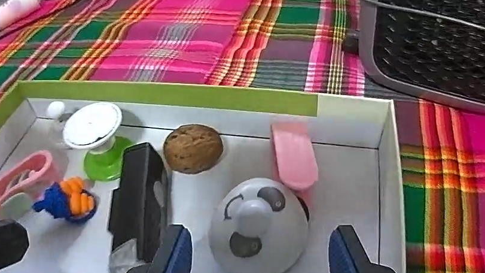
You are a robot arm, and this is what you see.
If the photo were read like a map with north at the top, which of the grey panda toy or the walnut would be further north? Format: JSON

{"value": "the walnut"}

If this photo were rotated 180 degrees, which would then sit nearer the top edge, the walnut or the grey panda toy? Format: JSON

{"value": "the grey panda toy"}

